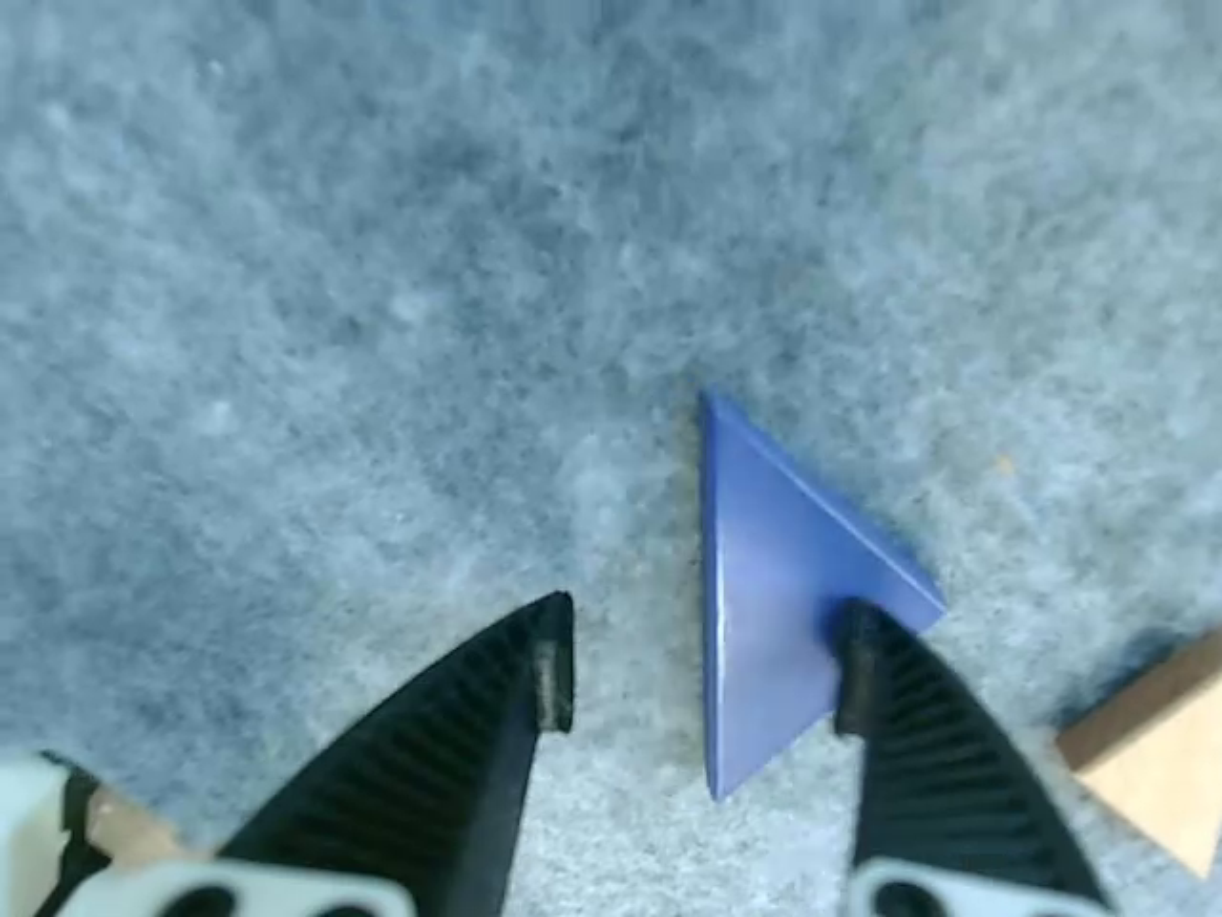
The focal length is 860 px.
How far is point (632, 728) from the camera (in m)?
0.129
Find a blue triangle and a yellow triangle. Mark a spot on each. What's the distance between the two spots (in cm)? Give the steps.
Blue triangle: pixel (791, 553), depth ≈ 11.0 cm
Yellow triangle: pixel (1159, 778), depth ≈ 12.0 cm
Difference in the image plane ≈ 6.2 cm
Depth difference = 12.0 - 11.0 = 1.0 cm
Total distance = sqrt(difference in the image plane^2 + depth difference^2) = sqrt(6.2^2 + 1.0^2) = 6.3 cm
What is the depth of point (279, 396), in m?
0.108
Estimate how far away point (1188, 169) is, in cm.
9.3
